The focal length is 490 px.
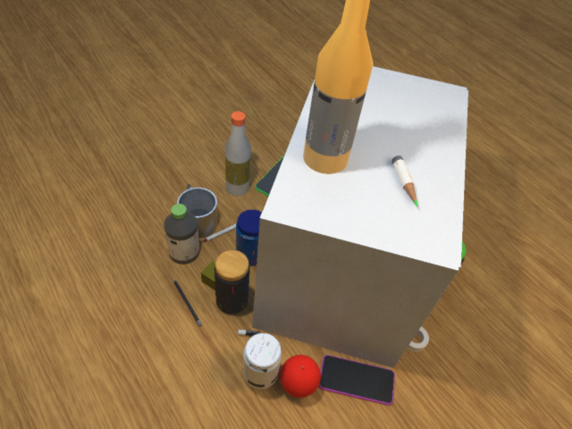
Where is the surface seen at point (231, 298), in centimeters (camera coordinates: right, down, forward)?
(-10.8, 16.4, 96.1)

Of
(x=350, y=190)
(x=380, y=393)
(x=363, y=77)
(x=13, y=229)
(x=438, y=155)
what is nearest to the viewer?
(x=363, y=77)

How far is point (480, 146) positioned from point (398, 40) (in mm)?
552

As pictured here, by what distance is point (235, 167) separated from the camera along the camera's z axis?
1.145 meters

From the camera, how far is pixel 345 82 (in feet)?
2.153

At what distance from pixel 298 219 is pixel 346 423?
42.4 centimetres

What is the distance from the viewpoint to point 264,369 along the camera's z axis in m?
0.857

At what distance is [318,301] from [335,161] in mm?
253

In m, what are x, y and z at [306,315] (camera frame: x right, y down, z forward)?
(0.037, 0.188, 0.910)

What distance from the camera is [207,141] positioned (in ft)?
4.385

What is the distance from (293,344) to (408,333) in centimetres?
24.4

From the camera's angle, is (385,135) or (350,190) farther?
(385,135)

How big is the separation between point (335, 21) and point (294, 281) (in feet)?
4.149

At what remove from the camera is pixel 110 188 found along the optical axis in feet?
3.952

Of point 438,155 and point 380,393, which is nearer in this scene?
point 438,155

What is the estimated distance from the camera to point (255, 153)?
1324 mm

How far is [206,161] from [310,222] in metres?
0.632

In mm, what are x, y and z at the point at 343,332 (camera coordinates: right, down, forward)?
(108, 220, 919)

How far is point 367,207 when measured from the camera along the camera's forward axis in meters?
0.756

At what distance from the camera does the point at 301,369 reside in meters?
0.886

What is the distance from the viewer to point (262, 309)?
936mm

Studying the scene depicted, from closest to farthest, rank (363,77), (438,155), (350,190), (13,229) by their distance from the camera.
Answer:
(363,77)
(350,190)
(438,155)
(13,229)
